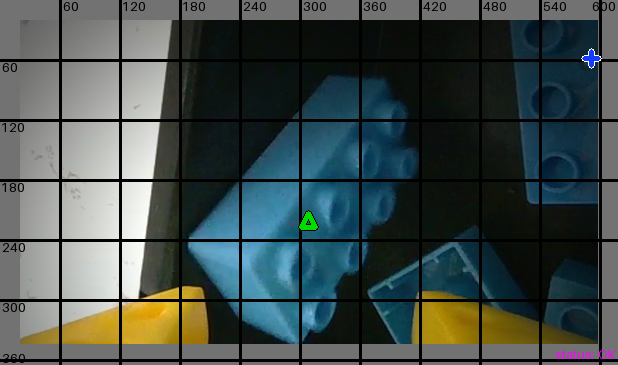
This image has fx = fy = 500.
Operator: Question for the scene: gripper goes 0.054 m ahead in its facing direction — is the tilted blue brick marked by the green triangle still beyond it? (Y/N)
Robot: N
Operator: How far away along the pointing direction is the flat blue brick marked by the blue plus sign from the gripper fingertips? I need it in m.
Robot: 0.038
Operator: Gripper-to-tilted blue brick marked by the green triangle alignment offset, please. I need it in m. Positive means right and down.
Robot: [-0.001, -0.005]
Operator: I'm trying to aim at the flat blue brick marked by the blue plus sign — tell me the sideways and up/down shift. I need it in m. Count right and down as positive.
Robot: [+0.063, -0.039]
